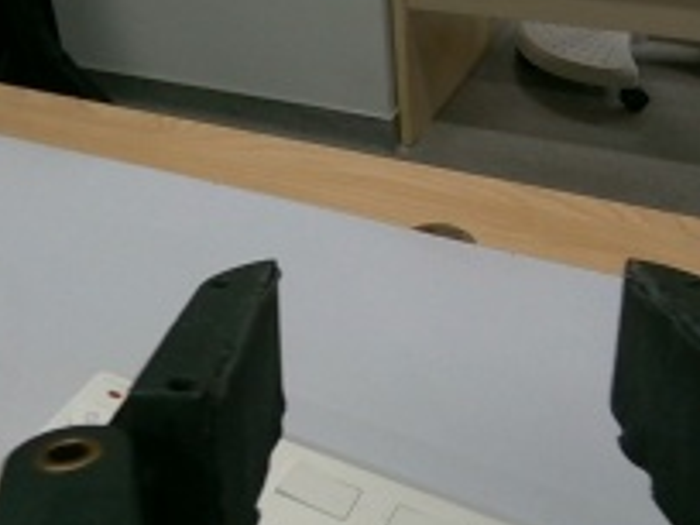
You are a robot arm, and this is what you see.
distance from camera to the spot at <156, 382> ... 3 inches
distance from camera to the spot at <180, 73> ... 71 inches
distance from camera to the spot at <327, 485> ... 11 inches
